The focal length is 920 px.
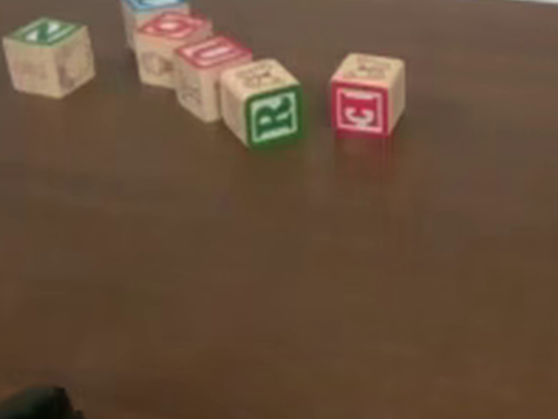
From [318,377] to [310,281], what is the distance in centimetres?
5.3

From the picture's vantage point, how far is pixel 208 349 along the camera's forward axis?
1.175ft

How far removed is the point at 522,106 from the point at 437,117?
0.048 meters

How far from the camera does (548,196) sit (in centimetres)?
41.7

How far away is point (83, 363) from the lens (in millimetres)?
358

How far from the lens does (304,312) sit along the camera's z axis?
36.8cm

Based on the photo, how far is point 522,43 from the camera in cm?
54.6

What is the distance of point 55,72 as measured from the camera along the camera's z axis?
513mm

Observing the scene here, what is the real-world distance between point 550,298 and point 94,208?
0.203 meters

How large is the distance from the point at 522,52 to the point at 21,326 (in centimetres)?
31.4

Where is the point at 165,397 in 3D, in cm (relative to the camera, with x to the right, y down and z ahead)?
(-3.5, 6.3, 34.1)

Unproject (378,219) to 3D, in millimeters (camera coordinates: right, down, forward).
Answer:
(45, 4, 414)

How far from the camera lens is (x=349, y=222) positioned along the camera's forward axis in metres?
0.413

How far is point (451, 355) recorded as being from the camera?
1.120 feet

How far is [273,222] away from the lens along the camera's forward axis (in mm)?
418

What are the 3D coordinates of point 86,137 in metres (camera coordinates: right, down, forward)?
(-0.090, -0.037, 0.488)

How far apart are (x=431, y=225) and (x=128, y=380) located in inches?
5.46
